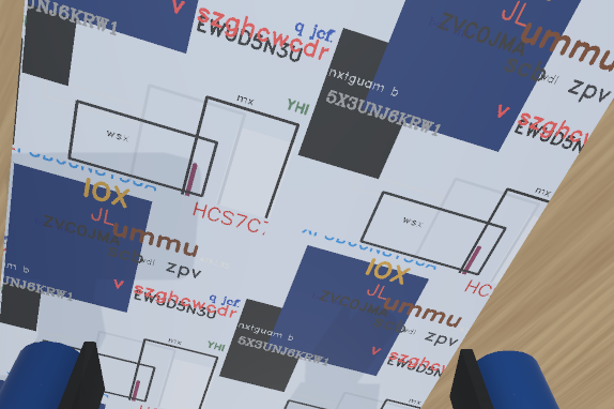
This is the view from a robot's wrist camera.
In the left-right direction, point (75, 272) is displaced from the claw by 6 centimeters to the left.
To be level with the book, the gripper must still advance 6 centimeters.
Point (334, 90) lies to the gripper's right.
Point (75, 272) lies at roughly 18 centimeters from the camera.
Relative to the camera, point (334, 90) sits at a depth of 15 centimeters.
